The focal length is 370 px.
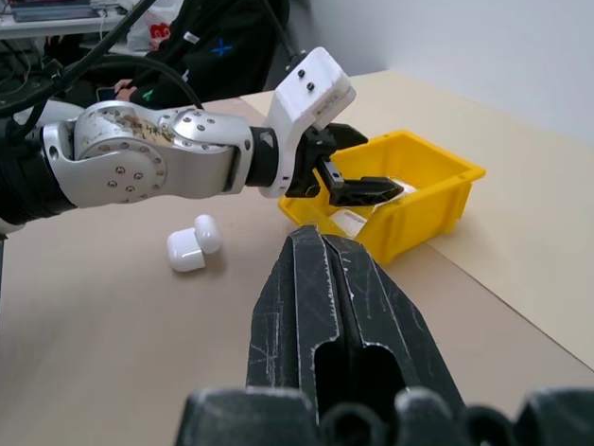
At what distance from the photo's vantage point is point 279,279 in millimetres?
72

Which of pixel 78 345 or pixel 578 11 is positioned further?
pixel 578 11

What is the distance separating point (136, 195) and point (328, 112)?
14.8 cm

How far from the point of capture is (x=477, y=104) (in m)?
0.709

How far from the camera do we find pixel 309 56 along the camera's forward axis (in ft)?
0.875

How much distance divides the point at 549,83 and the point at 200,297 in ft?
2.035

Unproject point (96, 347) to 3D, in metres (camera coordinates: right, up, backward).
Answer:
(-0.157, -0.097, -0.291)

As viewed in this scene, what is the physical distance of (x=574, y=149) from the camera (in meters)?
0.562

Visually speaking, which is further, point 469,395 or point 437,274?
point 437,274

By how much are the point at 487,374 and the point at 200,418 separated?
0.288 metres

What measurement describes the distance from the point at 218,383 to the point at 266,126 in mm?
199

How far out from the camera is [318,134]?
29.9 cm

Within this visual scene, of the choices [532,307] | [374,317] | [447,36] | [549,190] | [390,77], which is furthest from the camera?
[390,77]

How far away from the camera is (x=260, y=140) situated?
0.285m

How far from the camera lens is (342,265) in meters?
0.073

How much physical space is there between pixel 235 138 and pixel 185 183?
4.8 centimetres

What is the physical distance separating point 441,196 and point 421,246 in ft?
0.184

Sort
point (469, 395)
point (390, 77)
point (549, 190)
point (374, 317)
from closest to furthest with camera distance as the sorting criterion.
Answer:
point (374, 317) → point (469, 395) → point (549, 190) → point (390, 77)

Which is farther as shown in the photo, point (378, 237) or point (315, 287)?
point (378, 237)

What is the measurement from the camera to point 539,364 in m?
0.278

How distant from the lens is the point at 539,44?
1.931 ft

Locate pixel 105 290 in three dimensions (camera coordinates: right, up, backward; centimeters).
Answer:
(-17.4, -6.1, -33.8)

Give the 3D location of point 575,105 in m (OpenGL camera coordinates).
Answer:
(0.424, 0.179, -0.568)
